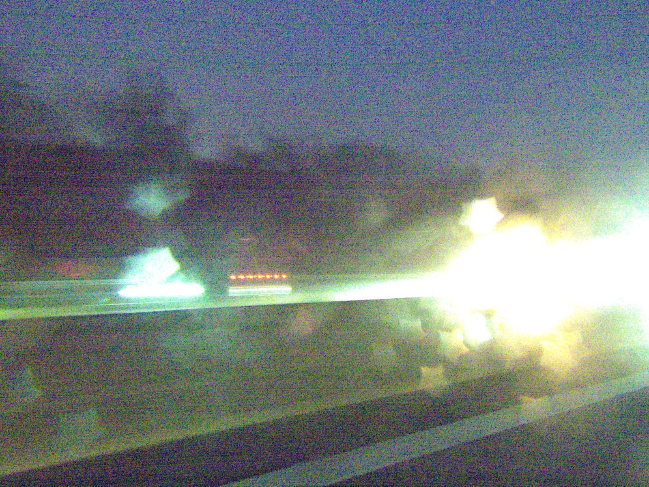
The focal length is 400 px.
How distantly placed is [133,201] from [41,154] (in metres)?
12.9

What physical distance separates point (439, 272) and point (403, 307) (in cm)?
3145

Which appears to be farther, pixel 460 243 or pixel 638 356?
pixel 460 243

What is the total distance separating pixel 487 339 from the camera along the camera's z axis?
5.05 meters

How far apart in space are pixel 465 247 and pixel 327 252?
68.6 feet

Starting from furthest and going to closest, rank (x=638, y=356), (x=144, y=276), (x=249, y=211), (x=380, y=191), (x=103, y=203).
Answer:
(x=380, y=191) → (x=249, y=211) → (x=103, y=203) → (x=144, y=276) → (x=638, y=356)

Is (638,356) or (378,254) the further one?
(378,254)

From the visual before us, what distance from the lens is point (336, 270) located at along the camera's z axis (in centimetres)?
3238

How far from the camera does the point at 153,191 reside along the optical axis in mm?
30150

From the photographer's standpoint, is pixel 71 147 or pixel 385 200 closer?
pixel 71 147

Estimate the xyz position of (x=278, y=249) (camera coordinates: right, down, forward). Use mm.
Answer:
(-3735, 463, 32708)

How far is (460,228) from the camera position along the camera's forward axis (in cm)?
4923

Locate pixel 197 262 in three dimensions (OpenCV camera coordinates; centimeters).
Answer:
(-830, 122, 2662)

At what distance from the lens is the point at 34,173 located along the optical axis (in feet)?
104

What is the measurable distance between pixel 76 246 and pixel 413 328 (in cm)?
2748

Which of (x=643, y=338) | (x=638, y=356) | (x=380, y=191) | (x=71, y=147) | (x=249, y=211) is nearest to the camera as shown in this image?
(x=638, y=356)

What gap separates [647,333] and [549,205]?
40382mm

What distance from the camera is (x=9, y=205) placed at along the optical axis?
83.3 ft

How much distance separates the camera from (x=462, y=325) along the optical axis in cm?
485

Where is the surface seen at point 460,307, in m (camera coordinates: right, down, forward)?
(1.70, 0.77, 4.91)

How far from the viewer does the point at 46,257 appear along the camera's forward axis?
905 inches

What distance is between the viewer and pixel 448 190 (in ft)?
185

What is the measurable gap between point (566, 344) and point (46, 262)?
25.7m
